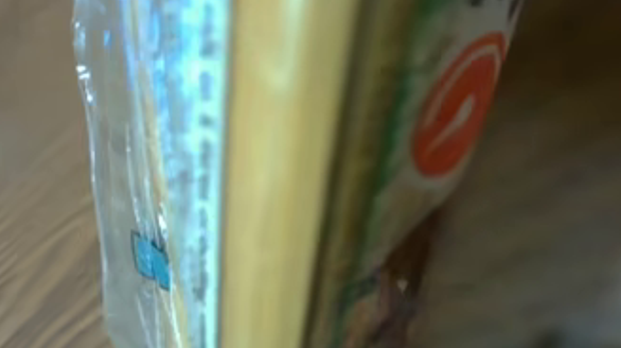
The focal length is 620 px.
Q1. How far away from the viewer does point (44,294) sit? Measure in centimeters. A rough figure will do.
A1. Maybe 26 centimeters.

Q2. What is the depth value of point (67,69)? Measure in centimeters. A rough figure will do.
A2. Roughly 23 centimeters from the viewpoint.

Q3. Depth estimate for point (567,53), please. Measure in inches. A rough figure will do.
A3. 5 inches from the camera.

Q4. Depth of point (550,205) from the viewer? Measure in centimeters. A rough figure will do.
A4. Around 14 centimeters.

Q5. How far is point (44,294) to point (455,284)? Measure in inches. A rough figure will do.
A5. My estimate is 7 inches.

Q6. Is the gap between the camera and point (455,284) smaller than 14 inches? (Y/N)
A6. Y

